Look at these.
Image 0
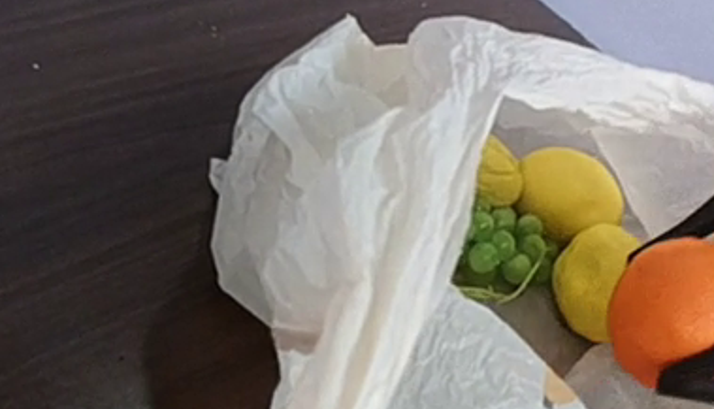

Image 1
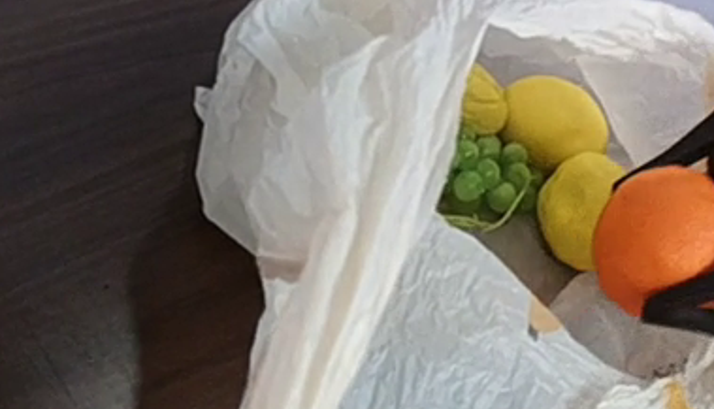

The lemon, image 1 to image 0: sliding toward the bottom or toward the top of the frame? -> toward the bottom
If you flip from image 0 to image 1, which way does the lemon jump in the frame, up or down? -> up
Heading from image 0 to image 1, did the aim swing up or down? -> down
